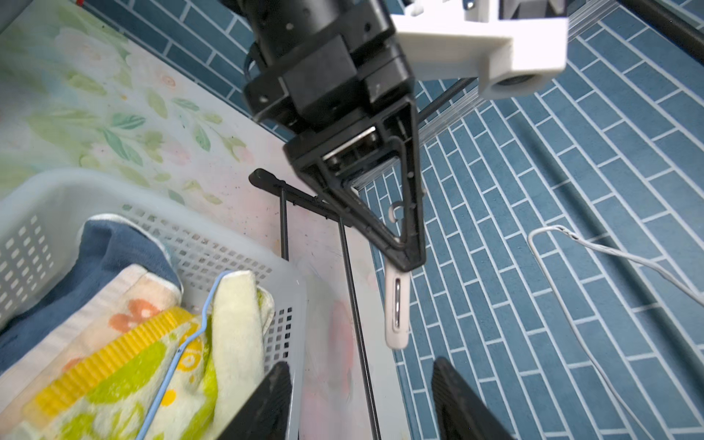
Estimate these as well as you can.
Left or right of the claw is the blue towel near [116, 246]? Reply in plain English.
Compared with the jaws, the blue towel is off to the left.
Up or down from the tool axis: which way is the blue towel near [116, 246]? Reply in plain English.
In the gripper frame, pointing straight at the blue towel near [116, 246] requires the gripper to move down.
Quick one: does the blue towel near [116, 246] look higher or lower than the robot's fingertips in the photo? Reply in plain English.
In the photo, the blue towel near [116, 246] appears higher than the robot's fingertips.
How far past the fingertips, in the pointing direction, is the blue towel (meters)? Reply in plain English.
Ignoring sideways offset, the blue towel is ahead of the fingertips along the tool axis by 0.134 m.
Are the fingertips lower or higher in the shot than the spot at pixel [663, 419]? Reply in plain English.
In the shot, the fingertips appear higher than the spot at pixel [663, 419].
